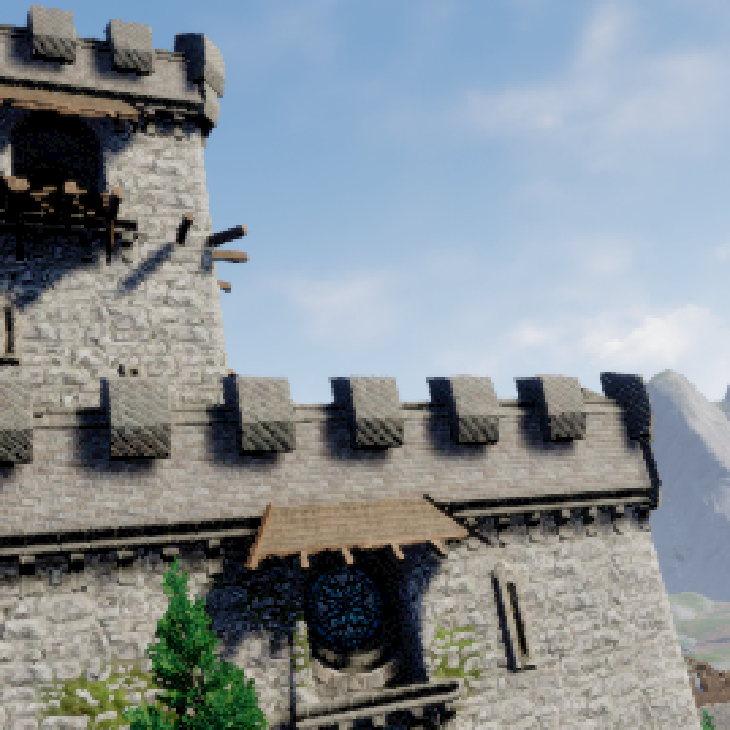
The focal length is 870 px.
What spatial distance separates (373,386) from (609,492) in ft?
25.9

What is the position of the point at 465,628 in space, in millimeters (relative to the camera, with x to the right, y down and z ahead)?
(2575, 6791, 21926)

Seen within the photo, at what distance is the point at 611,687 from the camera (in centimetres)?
2294

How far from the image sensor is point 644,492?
25.5m

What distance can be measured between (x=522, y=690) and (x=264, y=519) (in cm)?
812

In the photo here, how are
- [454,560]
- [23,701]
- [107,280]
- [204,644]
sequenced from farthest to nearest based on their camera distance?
[107,280], [454,560], [23,701], [204,644]

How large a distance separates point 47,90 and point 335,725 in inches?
863

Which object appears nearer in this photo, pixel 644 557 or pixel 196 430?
pixel 196 430

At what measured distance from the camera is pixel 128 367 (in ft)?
87.3

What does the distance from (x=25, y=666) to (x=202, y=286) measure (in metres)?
14.3

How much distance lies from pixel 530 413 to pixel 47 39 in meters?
19.8

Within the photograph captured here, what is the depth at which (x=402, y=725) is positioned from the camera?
66.7 feet

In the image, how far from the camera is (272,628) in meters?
20.0

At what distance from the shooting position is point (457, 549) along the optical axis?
22.7 m

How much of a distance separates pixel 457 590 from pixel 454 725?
10.9 feet

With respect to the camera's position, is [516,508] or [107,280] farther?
[107,280]

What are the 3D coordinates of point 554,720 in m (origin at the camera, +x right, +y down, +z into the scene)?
(4.89, 9.20, 21.92)

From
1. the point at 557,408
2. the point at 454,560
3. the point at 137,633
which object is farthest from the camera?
the point at 557,408

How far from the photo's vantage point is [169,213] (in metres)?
29.5

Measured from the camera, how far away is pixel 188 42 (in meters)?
31.8

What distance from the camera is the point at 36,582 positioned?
725 inches

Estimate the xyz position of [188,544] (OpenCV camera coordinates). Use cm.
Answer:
(-405, 418, 1987)
